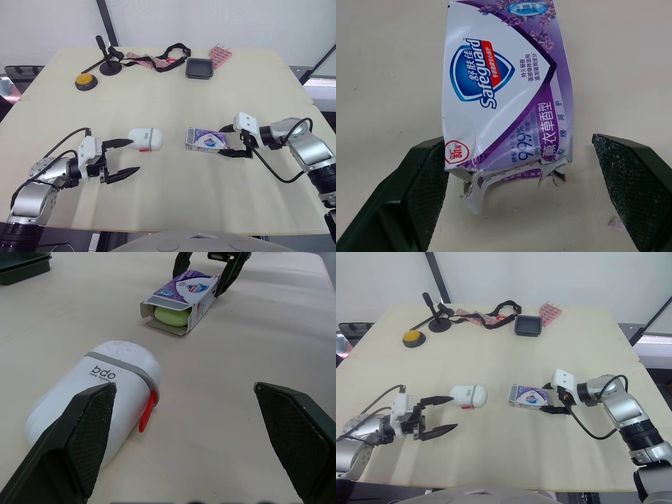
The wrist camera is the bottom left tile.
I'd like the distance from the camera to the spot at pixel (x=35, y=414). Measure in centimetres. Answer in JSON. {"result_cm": 12.5}
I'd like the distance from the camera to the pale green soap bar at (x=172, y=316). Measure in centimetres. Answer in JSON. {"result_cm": 25.1}
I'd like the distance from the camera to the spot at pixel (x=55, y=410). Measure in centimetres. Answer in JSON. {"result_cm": 12.7}
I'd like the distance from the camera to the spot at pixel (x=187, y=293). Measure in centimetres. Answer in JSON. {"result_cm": 25.9}
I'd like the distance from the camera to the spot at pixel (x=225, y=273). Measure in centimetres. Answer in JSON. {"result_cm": 28.1}
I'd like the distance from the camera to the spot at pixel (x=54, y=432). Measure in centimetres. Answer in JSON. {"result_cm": 6.0}
